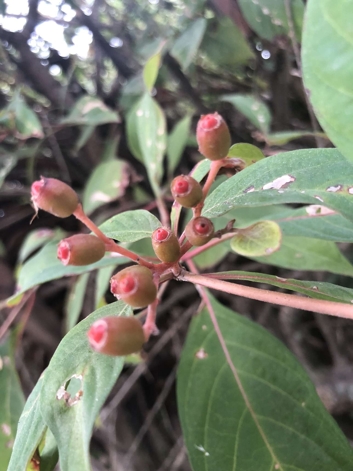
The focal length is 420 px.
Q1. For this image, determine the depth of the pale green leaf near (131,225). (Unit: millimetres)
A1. 87 mm

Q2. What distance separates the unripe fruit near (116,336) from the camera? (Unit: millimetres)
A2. 61 mm

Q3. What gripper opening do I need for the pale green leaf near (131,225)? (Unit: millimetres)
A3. 6 mm

